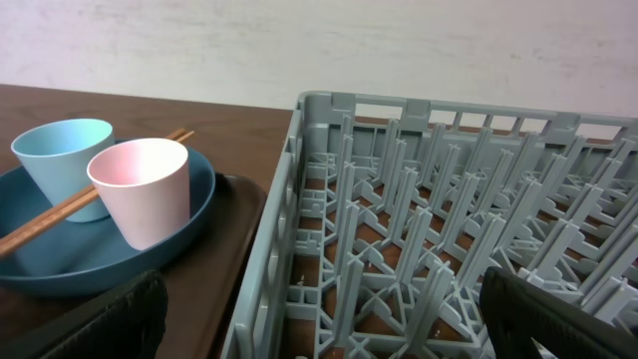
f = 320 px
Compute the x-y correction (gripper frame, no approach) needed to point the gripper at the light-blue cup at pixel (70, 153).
Left by 206 millimetres, then down by 21 millimetres.
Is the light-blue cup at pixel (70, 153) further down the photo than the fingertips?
No.
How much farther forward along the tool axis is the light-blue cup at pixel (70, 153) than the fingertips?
Approximately 178 millimetres.
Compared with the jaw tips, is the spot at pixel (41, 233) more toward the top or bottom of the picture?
Top.
